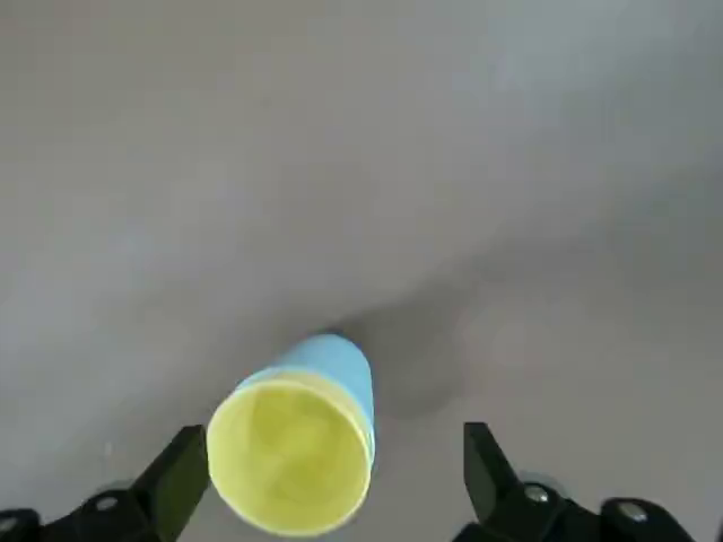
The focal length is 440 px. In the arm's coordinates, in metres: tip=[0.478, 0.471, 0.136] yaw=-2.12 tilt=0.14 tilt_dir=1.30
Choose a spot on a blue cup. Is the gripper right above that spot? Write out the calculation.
Blue cup: at (340, 359)
Going straight down, the gripper lands at: (378, 325)
Offset right in the image ~ -0.016 m
Offset up in the image ~ -0.005 m
Image right, in the arm's axes = (cos(yaw), sin(yaw)) = (cos(-2.12), sin(-2.12)) = (-0.522, -0.853)
Image up, in the arm's axes = (-sin(yaw), cos(yaw)) = (0.853, -0.522)
Move = offset right * image right + offset up * image up = -0.016 * (-0.522, -0.853) + (-0.005) * (0.853, -0.522) = (0.004, 0.016) m
Goal = tip + move = (0.478, 0.471) + (0.004, 0.016) = (0.482, 0.487) m
Length of the move = sqrt(0.004**2 + 0.016**2) = 0.016 m
Lined up (within 0.02 m)? 0.016 < 0.02, so yes
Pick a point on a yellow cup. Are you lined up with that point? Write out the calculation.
Yellow cup: at (292, 456)
Going straight down, the gripper lands at: (378, 325)
Offset right in the image ~ -0.034 m
Offset up in the image ~ -0.043 m
Image right, in the arm's axes = (cos(yaw), sin(yaw)) = (cos(-2.12), sin(-2.12)) = (-0.522, -0.853)
Image up, in the arm's axes = (-sin(yaw), cos(yaw)) = (0.853, -0.522)
Move = offset right * image right + offset up * image up = -0.034 * (-0.522, -0.853) + (-0.043) * (0.853, -0.522) = (-0.019, 0.051) m
Goal = tip + move = (0.478, 0.471) + (-0.019, 0.051) = (0.459, 0.522) m
Length of the move = sqrt((-0.019)**2 + 0.051**2) = 0.054 m
Lined up (within 0.02 m)? 0.054 >= 0.02, so no
